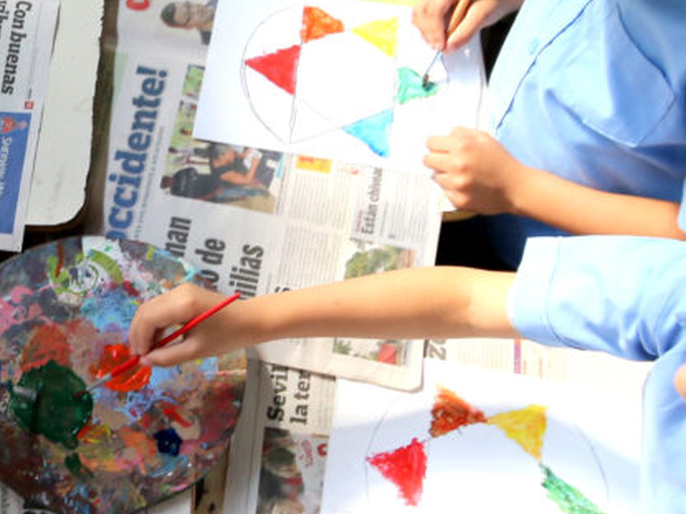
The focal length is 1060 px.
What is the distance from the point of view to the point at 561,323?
868 mm

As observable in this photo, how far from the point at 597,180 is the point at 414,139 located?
186 millimetres

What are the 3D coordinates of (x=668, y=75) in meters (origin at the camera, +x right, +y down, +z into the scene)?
(0.27, -0.15, 0.93)

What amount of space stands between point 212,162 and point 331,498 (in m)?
0.35

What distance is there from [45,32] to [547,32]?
51 cm

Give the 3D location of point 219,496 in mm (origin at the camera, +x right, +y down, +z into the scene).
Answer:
(-112, 212, 936)

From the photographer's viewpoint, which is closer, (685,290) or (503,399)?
(685,290)

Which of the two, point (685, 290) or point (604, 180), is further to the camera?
point (604, 180)

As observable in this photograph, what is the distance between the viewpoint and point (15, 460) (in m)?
0.89

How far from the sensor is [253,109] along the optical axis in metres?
1.09

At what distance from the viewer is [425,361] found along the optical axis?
3.29 feet

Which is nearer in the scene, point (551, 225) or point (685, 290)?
point (685, 290)

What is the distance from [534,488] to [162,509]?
12.7 inches

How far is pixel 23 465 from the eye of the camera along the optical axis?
890 millimetres

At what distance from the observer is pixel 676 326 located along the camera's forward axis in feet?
2.72

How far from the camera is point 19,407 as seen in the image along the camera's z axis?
90 cm

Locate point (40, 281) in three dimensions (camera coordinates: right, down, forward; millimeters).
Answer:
(-282, 23, 957)

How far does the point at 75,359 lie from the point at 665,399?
50 centimetres

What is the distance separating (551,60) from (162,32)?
40 cm

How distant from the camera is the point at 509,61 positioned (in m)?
1.12

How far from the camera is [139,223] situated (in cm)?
104
